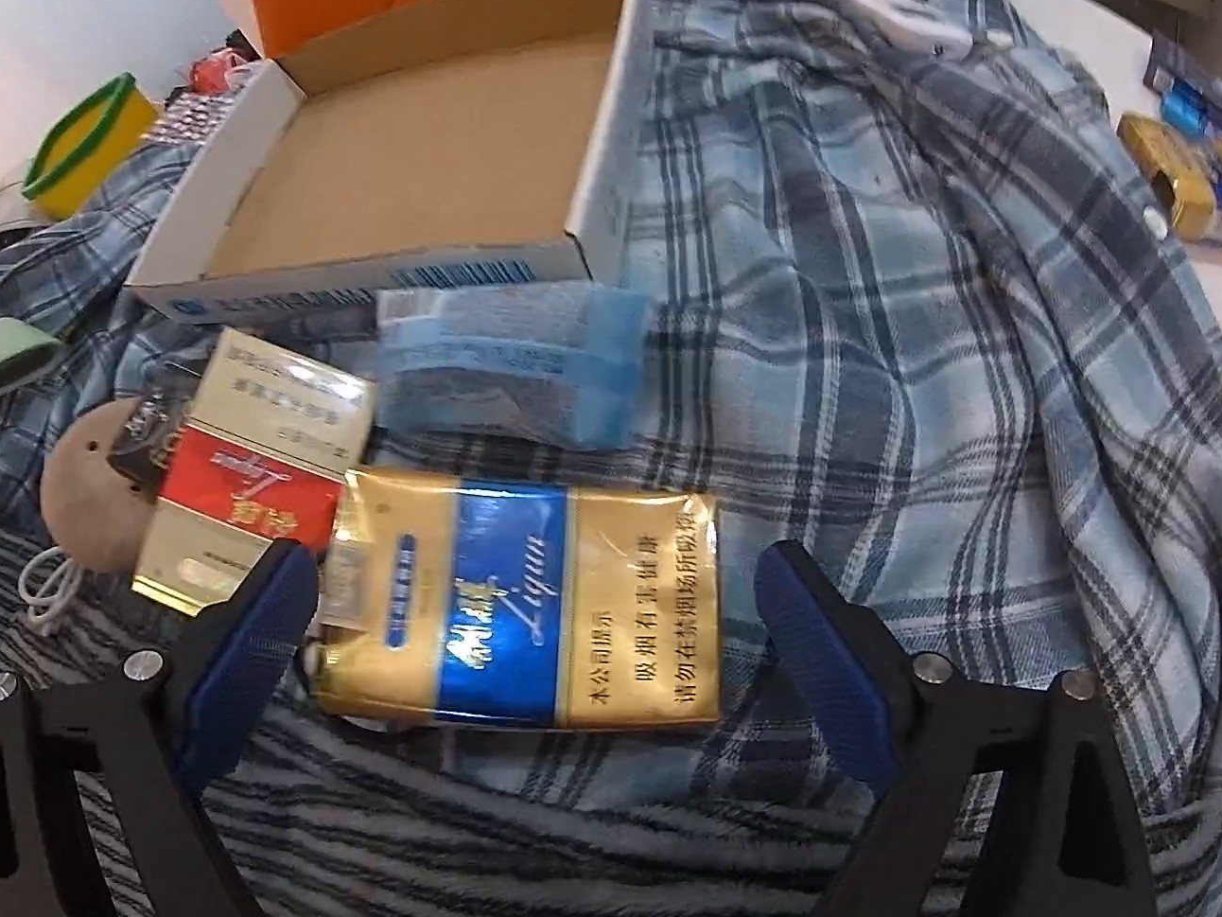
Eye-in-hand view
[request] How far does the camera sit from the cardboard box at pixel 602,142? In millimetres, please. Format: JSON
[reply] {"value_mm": 161}
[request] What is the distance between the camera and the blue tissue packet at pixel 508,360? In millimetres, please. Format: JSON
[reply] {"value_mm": 141}
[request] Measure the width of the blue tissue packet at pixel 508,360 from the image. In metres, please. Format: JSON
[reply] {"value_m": 0.041}
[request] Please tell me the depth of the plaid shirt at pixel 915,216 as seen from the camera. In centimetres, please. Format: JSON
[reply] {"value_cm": 15.1}
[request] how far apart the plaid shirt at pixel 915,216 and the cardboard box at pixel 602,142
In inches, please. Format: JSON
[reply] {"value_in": 4.0}
